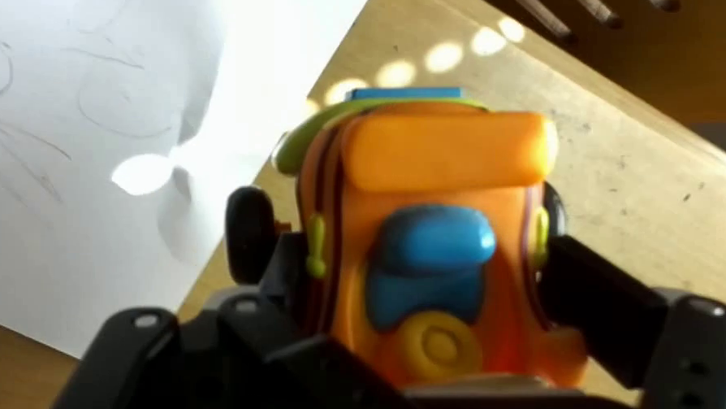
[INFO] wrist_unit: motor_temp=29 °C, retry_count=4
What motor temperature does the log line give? 29 °C
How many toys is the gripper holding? Just one
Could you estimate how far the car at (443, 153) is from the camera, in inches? 5.3 in
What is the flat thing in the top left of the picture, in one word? Paper
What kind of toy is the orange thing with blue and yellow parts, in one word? Car
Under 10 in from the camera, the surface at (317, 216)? yes
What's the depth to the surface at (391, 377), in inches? 5.5 in
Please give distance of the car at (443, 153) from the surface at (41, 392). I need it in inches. 8.9 in
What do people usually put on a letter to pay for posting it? A postage stamp
